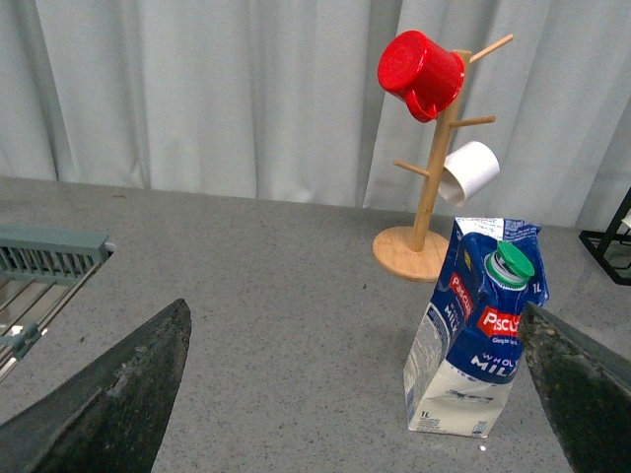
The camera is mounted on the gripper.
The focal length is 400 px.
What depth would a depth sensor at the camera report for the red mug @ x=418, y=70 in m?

0.400 meters.

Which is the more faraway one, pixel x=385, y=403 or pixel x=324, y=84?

Pixel x=324, y=84.

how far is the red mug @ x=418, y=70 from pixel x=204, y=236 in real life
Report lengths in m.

0.390 meters.

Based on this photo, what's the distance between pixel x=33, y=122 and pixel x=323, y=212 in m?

0.537 meters.

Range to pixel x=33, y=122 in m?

0.688 meters.

